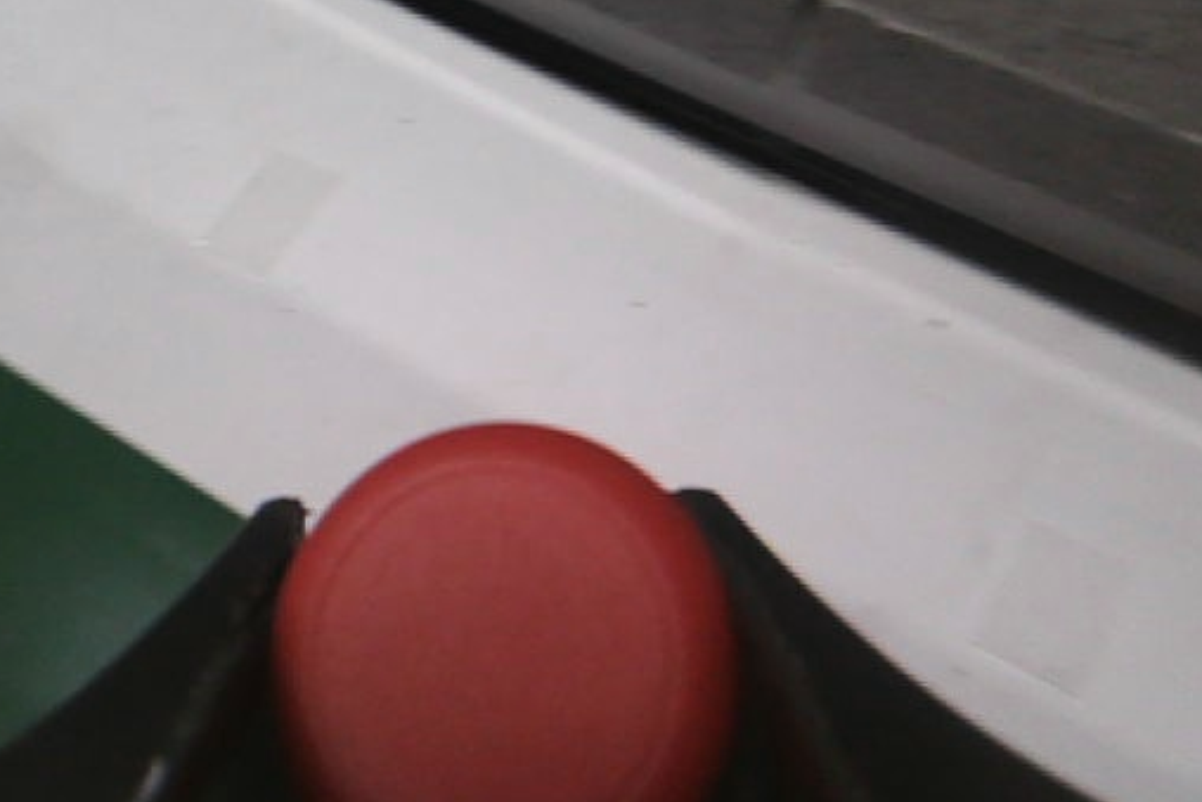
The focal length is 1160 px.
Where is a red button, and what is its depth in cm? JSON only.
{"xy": [505, 642], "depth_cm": 9.2}
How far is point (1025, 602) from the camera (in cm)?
31.6
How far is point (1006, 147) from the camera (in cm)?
30.9
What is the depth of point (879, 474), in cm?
33.8
